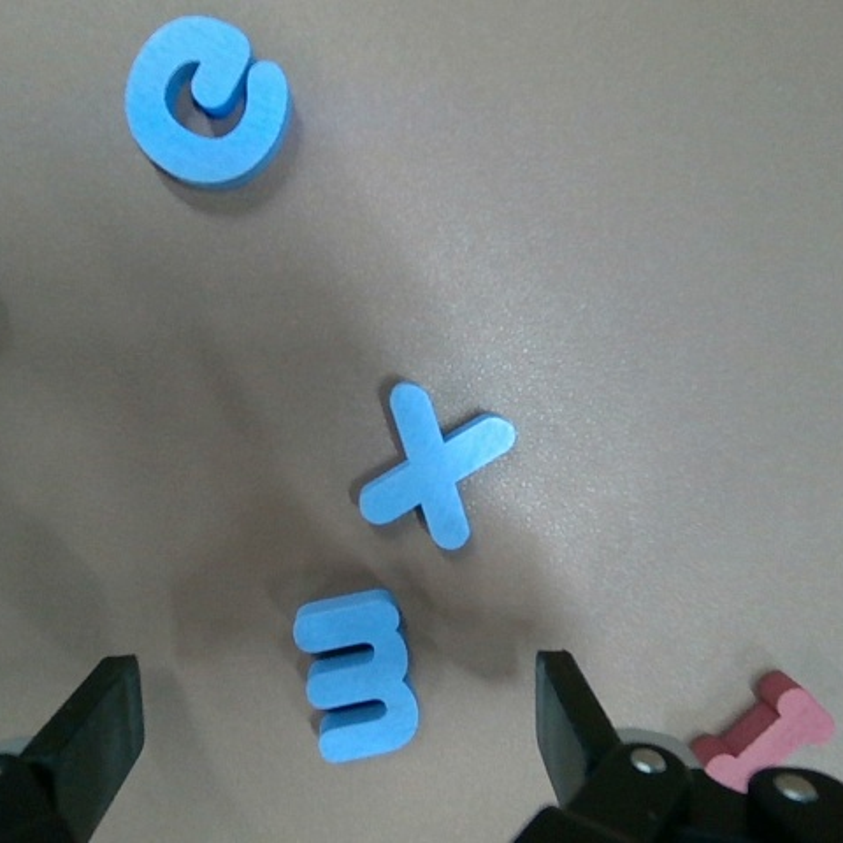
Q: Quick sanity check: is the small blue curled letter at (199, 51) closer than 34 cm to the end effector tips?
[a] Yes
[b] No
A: [a]
